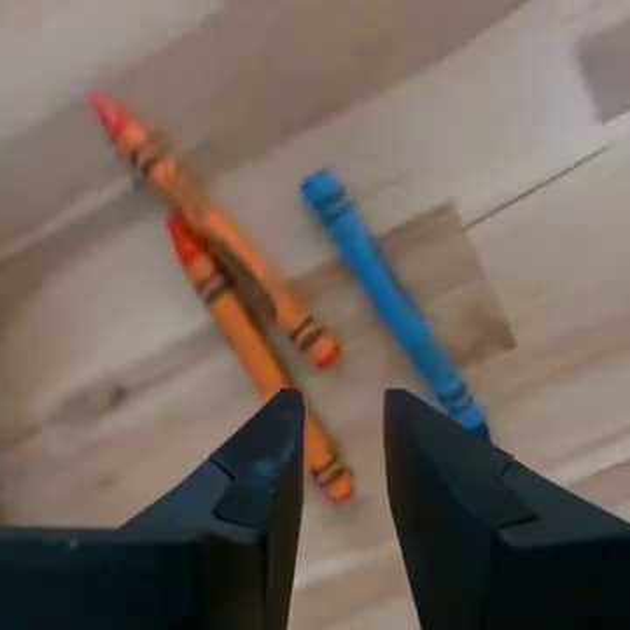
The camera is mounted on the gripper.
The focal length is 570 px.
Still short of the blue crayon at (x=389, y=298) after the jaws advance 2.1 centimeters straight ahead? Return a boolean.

true

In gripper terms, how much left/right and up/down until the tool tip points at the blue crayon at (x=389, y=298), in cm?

right 1.4 centimeters; up 1.0 centimeters

